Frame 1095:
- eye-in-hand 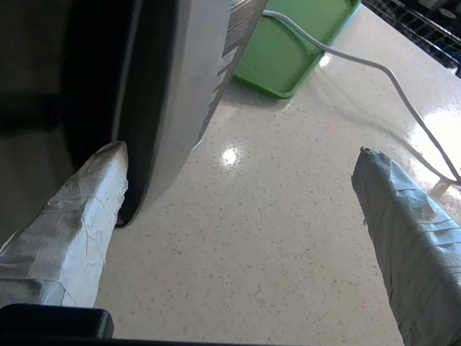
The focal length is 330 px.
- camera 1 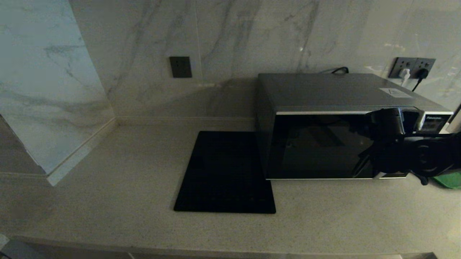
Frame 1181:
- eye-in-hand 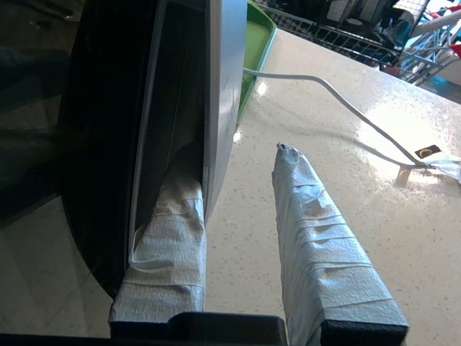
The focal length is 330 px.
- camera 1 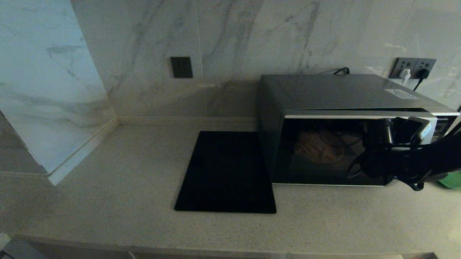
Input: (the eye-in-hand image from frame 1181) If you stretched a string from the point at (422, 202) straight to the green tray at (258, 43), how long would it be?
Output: About 33.0 centimeters.
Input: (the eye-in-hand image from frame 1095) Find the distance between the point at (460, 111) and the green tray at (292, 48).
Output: About 30.9 centimeters.
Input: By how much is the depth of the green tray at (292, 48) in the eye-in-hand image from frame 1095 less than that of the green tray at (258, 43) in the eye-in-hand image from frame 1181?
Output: 9.4 centimeters.
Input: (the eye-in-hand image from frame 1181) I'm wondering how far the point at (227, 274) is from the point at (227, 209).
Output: About 6.6 centimeters.
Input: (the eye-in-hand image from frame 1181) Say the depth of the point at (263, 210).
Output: About 33.6 centimeters.
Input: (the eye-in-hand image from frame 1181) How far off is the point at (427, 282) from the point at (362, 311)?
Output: About 33.9 centimeters.
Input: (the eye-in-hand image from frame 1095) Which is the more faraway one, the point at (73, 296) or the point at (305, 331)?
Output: The point at (305, 331).
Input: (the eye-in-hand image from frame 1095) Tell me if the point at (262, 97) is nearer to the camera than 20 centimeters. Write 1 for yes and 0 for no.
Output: 0
